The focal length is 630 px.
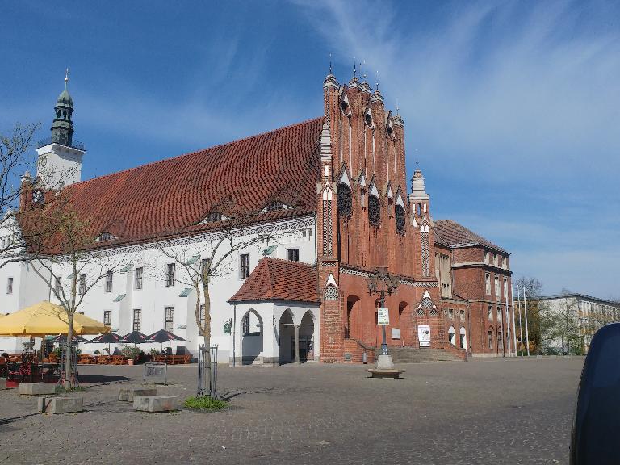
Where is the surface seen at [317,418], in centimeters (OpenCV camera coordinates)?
(17, 411, 1383)

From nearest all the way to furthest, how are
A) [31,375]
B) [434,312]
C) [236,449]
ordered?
[236,449], [31,375], [434,312]

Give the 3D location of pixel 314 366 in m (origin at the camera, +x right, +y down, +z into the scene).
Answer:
(0.25, 7.72, 35.98)

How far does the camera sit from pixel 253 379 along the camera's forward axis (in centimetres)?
2632

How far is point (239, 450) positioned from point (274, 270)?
1160 inches

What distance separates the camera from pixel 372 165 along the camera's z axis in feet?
154

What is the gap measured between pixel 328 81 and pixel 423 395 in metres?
29.2

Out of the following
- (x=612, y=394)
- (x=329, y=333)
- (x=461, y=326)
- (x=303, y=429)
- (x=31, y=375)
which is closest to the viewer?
(x=612, y=394)

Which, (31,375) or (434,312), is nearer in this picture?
(31,375)

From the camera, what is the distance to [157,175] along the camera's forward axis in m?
57.0

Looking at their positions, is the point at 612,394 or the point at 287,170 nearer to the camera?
the point at 612,394

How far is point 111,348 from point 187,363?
9571mm

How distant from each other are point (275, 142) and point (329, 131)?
8.70 meters

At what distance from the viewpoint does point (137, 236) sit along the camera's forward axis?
166 ft

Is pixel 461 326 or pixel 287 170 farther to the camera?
pixel 461 326

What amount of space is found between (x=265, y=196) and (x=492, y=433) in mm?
34472

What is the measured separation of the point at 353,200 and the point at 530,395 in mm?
25354

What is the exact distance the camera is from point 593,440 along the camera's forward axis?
3.18 meters

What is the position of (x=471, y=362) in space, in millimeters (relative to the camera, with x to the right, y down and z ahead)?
(12257, 9867, 47953)

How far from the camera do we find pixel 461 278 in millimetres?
68859

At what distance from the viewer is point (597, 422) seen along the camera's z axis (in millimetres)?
3175

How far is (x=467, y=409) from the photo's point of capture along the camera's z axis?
51.9 ft

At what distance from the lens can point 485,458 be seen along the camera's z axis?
945 cm
